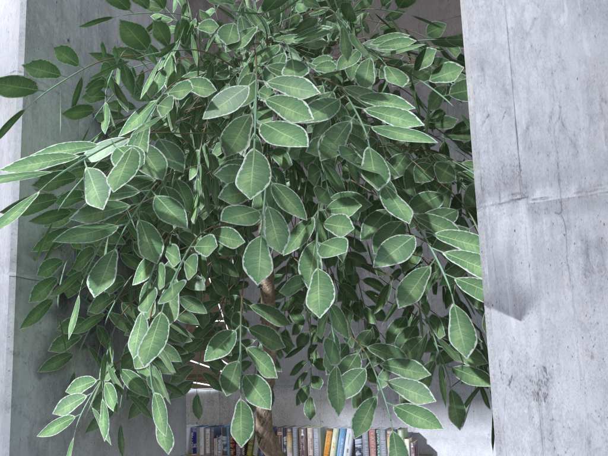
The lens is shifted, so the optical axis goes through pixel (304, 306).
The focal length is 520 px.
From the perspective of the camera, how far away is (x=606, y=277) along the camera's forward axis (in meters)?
0.54

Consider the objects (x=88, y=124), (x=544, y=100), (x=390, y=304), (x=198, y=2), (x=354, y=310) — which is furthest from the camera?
(x=198, y=2)

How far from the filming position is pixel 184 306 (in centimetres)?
103

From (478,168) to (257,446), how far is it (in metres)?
3.75

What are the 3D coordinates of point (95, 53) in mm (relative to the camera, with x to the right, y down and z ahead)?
(-376, -458, 941)

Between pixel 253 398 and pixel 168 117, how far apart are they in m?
0.44

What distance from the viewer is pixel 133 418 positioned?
43.7 inches

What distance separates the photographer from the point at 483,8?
0.62 meters

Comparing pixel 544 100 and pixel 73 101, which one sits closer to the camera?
pixel 544 100

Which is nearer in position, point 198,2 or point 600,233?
point 600,233

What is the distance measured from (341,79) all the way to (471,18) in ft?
1.14

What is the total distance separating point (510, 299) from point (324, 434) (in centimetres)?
354

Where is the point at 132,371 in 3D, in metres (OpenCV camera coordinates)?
(-0.27, 0.10, 0.83)

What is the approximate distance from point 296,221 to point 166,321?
3956mm

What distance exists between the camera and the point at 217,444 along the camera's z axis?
13.7ft

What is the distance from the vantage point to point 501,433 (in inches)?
22.1

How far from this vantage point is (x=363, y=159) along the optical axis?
637 millimetres

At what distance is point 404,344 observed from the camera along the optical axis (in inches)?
32.3

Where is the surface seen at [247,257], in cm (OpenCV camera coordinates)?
(-7, -6, 60)

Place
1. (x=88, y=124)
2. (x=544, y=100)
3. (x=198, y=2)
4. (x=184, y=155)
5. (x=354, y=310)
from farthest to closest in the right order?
(x=198, y=2), (x=354, y=310), (x=88, y=124), (x=184, y=155), (x=544, y=100)

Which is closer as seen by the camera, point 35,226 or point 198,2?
point 35,226

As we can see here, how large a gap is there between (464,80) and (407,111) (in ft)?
0.30

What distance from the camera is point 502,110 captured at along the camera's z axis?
1.96ft
